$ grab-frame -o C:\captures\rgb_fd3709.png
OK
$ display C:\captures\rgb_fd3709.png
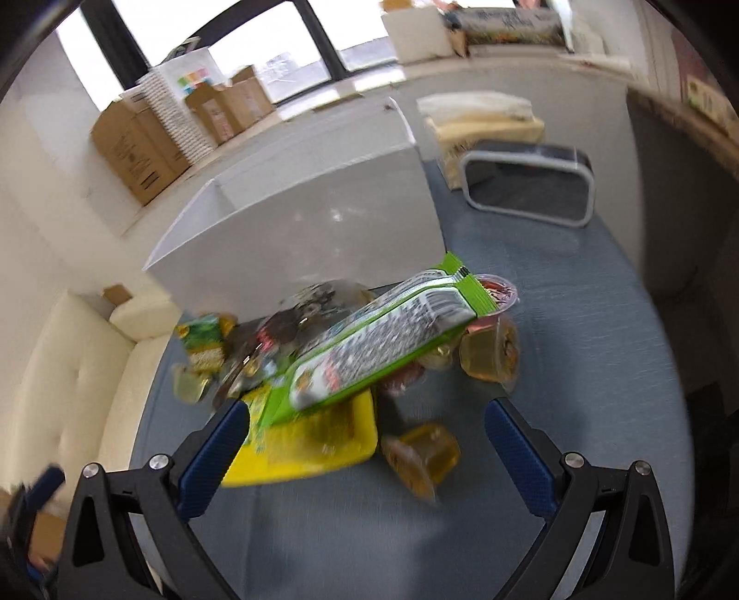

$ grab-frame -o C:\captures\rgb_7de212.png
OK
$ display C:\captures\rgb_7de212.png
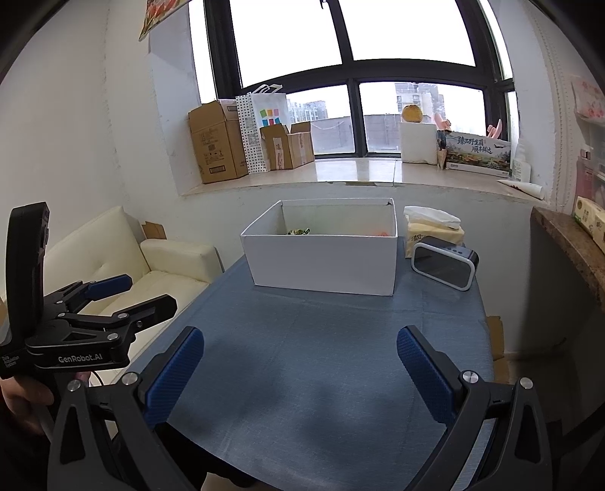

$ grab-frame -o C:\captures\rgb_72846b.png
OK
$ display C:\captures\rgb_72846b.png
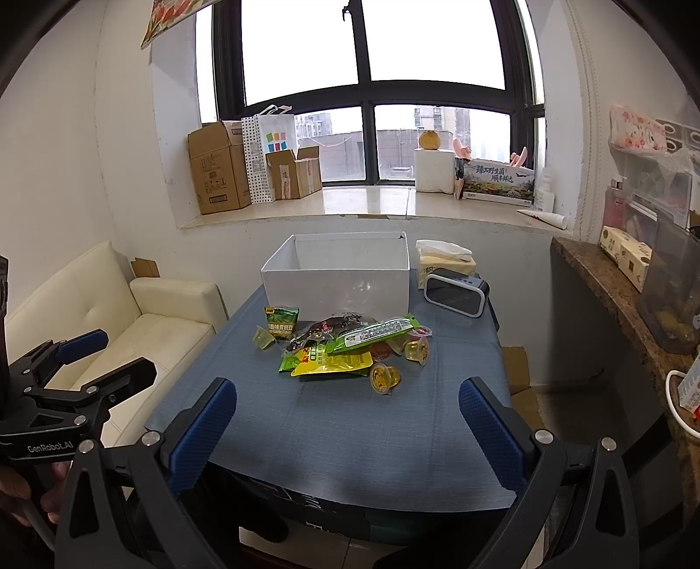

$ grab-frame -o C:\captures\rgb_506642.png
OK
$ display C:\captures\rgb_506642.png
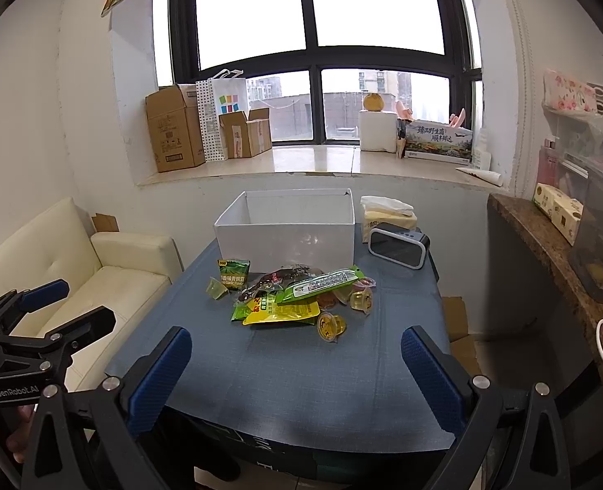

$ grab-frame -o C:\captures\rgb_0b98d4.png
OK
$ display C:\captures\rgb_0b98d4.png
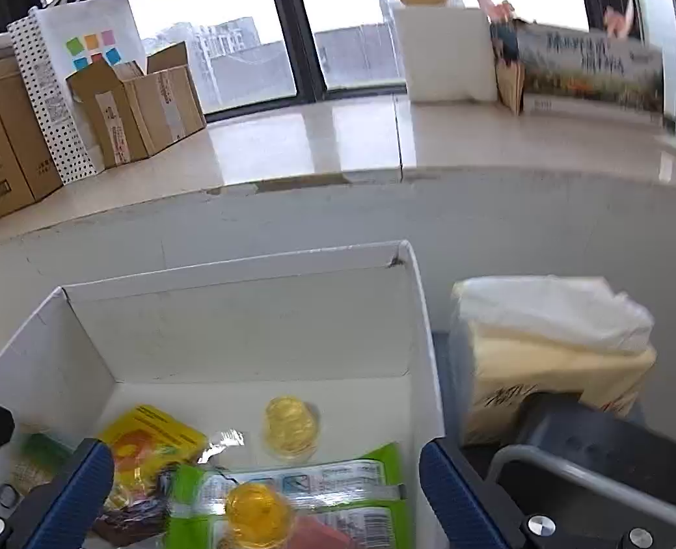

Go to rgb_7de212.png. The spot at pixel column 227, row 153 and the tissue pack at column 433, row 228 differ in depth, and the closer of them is the tissue pack at column 433, row 228.
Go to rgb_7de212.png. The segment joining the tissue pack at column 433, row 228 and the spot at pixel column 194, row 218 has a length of 95.3 centimetres.
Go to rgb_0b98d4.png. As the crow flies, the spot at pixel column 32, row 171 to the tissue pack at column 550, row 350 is 84.8 centimetres.
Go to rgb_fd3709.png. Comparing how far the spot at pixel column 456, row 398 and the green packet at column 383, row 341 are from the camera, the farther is the spot at pixel column 456, row 398.
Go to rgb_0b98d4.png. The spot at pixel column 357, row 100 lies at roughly 78.1 centimetres from the camera.
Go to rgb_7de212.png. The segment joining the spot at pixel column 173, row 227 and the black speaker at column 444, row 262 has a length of 119.2 centimetres.
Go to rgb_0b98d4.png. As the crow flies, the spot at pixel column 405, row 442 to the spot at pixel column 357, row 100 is 70.9 centimetres.
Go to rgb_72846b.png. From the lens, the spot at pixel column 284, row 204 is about 97.8 centimetres away.
